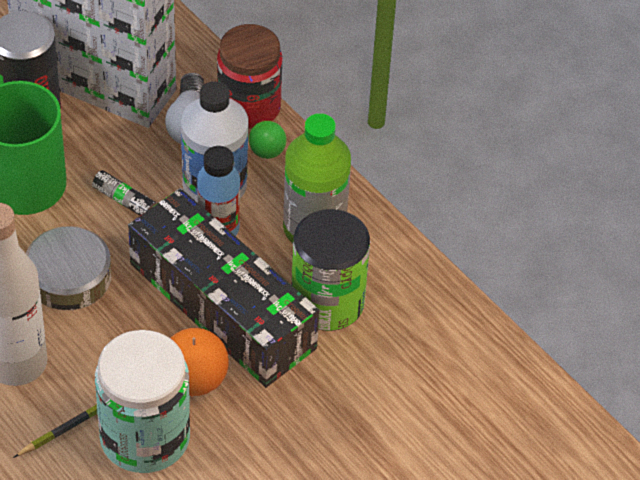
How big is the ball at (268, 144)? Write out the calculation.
Real span ≈ 3.9 cm
Opposite edges: (268, 121), (268, 158)
Apparent span = 158 - 121 = 37 px
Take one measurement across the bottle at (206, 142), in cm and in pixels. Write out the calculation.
Real span ≈ 6.5 cm
Opposite edges: (182, 142), (247, 142)
Apparent span = 247 - 182 = 65 px
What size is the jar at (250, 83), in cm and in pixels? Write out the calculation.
Real span ≈ 11.2 cm
Opposite edges: (250, 24), (250, 128)
Apparent span = 128 - 24 = 104 px
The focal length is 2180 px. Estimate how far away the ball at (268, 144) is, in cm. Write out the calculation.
Distance from the camera = focal length × real span / apparent span = 2180 × 3.9 / 37 = 229.8 cm
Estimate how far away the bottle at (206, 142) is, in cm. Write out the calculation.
Distance from the camera = focal length × real span / apparent span = 2180 × 6.5 / 65 = 218.0 cm
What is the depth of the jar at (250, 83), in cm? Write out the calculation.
Distance from the camera = focal length × real span / apparent span = 2180 × 11.2 / 104 = 234.8 cm
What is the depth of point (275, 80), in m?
2.27
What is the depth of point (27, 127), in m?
2.25
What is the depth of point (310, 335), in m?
2.12
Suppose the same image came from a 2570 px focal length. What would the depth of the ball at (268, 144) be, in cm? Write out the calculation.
Distance from the camera = focal length × real span / apparent span = 2570 × 3.9 / 37 = 270.9 cm
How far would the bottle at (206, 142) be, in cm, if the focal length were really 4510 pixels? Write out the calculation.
Distance from the camera = focal length × real span / apparent span = 4510 × 6.5 / 65 = 451.0 cm
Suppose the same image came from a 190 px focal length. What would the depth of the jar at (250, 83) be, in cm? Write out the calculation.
Distance from the camera = focal length × real span / apparent span = 190 × 11.2 / 104 = 20.5 cm
